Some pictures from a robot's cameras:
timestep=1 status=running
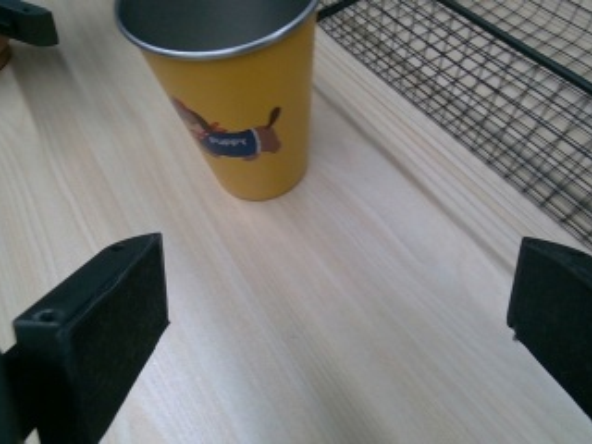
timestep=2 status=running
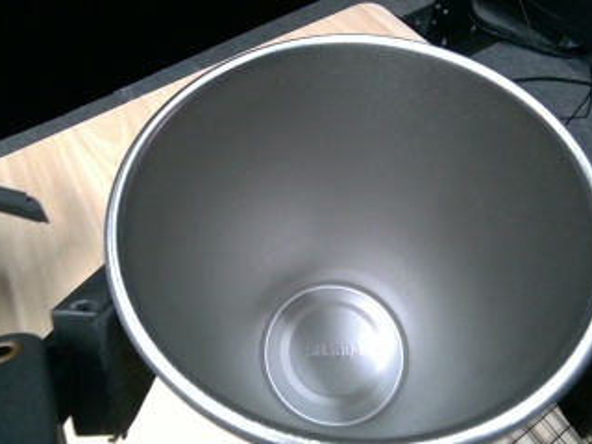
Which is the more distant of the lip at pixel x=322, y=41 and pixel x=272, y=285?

Ranking the lip at pixel x=322, y=41 and pixel x=272, y=285 by depth, the farther comes out as pixel x=272, y=285.

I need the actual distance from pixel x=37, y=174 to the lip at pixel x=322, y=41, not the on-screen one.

Measured point to point, pixel x=37, y=174 and the lip at pixel x=322, y=41 are 40.4 centimeters apart.

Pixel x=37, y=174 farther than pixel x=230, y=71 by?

Along the optical axis, pixel x=37, y=174 is offset behind pixel x=230, y=71 by 31.4 centimeters.

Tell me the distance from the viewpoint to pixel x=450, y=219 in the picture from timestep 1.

From the lens, pixel x=450, y=219 in the picture from timestep 1 is about 22.6 centimeters away.

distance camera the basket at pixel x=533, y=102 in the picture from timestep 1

The estimated depth of the basket at pixel x=533, y=102 in the picture from timestep 1 from the camera is 26.4 centimeters.

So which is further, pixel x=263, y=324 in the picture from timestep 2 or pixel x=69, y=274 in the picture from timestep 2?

Comparing how far pixel x=263, y=324 in the picture from timestep 2 and pixel x=69, y=274 in the picture from timestep 2 are from the camera, the farther is pixel x=69, y=274 in the picture from timestep 2.

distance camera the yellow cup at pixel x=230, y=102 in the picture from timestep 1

From where the picture was taken, the yellow cup at pixel x=230, y=102 in the picture from timestep 1 is about 16.5 centimeters away.

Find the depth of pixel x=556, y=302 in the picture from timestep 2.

Pixel x=556, y=302 in the picture from timestep 2 is at a depth of 6.0 centimeters.

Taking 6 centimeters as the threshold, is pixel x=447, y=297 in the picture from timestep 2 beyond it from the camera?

Yes

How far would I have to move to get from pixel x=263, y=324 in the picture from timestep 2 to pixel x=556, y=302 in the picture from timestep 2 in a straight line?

distance from pixel x=263, y=324 in the picture from timestep 2 to pixel x=556, y=302 in the picture from timestep 2 is roughly 7.8 centimeters

